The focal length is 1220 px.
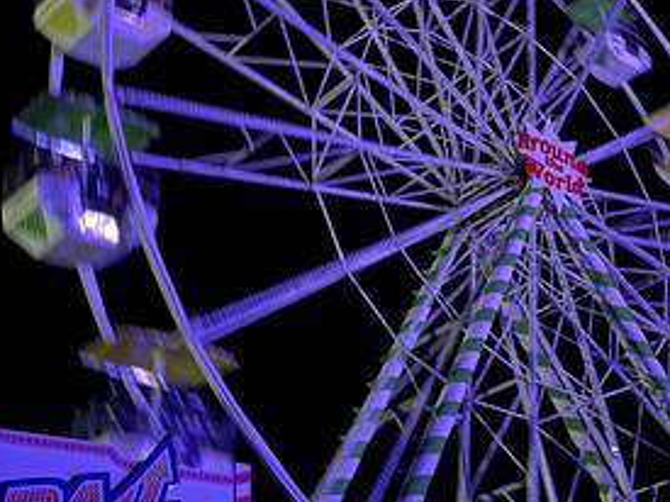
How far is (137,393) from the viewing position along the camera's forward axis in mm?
10305

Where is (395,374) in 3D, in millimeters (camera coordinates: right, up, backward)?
(610, -1216, -12236)

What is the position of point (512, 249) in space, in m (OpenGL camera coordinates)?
(1.99, 0.02, -13.61)

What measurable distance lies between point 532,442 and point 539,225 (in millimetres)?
2615

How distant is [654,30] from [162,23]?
28.3 ft

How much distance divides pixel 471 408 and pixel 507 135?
11.4ft

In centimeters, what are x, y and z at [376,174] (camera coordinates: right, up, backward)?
(47, 87, -1377)

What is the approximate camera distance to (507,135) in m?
15.1

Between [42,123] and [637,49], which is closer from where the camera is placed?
[42,123]

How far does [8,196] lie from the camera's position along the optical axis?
11569mm

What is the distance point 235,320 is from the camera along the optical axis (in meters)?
11.0

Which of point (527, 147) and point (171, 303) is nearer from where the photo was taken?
point (171, 303)

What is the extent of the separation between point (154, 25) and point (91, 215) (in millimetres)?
2123

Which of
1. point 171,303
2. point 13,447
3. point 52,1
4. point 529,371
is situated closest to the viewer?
point 13,447

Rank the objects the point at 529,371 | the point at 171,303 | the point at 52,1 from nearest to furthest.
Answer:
1. the point at 171,303
2. the point at 52,1
3. the point at 529,371

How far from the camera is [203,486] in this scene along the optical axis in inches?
322

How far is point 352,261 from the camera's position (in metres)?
12.4

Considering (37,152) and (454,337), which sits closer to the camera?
(37,152)

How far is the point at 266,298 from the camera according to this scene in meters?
11.4

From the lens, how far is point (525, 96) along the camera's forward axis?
15.8m

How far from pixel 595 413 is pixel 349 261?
15.4ft

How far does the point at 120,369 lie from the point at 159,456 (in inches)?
104

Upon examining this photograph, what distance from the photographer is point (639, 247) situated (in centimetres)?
1610
